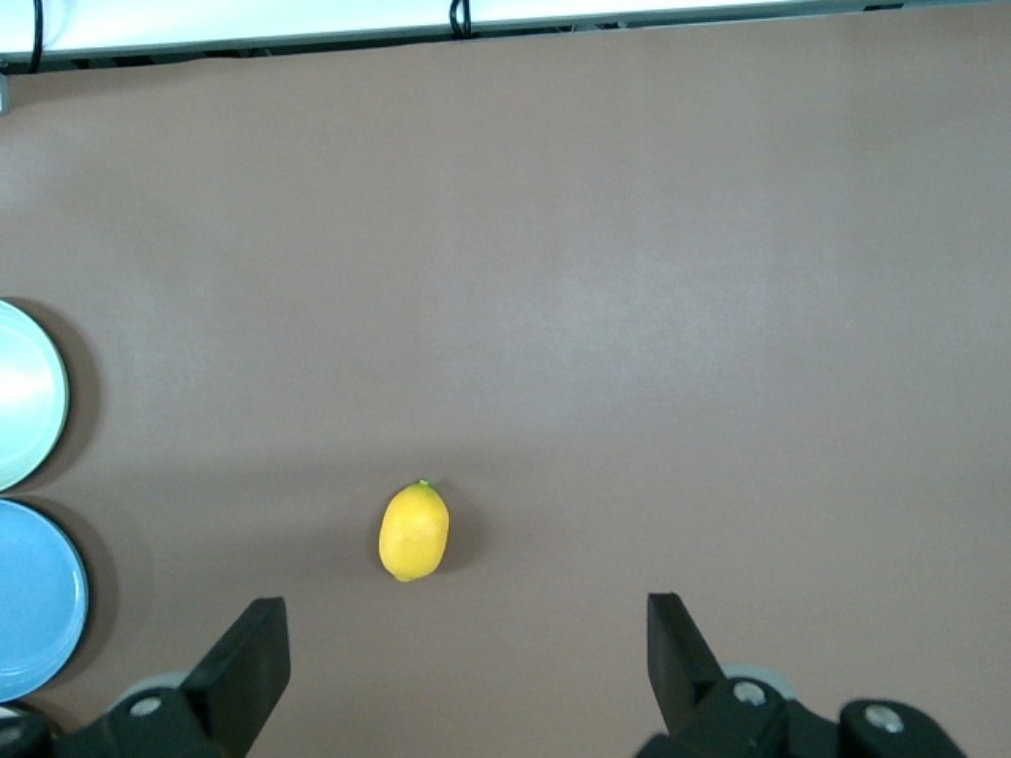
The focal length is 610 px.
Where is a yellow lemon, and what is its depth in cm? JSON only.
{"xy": [416, 531], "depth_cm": 53.7}
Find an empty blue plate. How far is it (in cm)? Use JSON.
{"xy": [32, 600], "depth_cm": 60.4}
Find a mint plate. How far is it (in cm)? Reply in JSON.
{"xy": [24, 397], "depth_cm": 59.7}
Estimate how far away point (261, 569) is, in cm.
60.3
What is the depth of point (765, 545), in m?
0.58
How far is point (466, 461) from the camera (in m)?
0.59
